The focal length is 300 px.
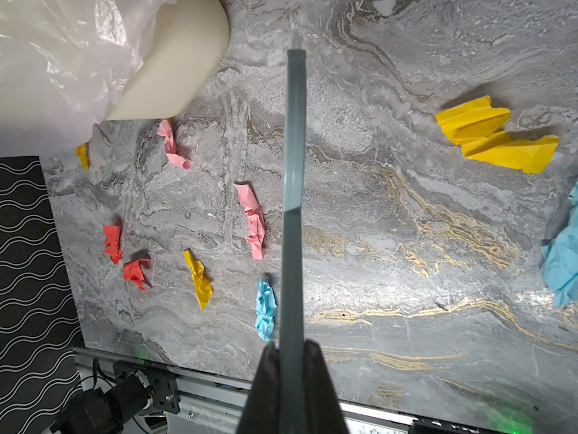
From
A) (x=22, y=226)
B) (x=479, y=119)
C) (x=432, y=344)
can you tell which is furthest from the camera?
(x=22, y=226)

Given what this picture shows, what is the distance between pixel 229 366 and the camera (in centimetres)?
49.9

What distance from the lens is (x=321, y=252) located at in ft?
1.21

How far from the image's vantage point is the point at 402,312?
33.3 cm

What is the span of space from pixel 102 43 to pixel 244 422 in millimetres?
232

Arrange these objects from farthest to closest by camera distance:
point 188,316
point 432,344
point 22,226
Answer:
point 22,226 → point 188,316 → point 432,344

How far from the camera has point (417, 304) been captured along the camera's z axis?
322 mm

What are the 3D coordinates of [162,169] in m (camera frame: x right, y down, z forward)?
(-0.205, -0.074, 0.489)

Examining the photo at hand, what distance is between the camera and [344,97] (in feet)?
1.03

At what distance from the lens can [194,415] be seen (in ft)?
1.85

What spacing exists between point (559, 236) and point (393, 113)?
163mm

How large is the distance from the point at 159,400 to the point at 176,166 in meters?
0.42

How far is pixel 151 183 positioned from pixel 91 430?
382 mm

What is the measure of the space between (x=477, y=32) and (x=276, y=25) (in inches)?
8.11

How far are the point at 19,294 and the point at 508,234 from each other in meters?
0.94

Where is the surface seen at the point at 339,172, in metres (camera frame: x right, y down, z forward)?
(0.055, -0.048, 0.334)

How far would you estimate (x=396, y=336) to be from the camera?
1.123ft

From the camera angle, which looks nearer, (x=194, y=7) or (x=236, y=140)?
(x=194, y=7)

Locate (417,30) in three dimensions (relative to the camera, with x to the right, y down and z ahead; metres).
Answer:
(0.118, -0.162, 0.265)

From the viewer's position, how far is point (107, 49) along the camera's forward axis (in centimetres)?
20.1

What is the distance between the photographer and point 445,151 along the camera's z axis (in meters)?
0.28

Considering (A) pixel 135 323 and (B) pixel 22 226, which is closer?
(A) pixel 135 323
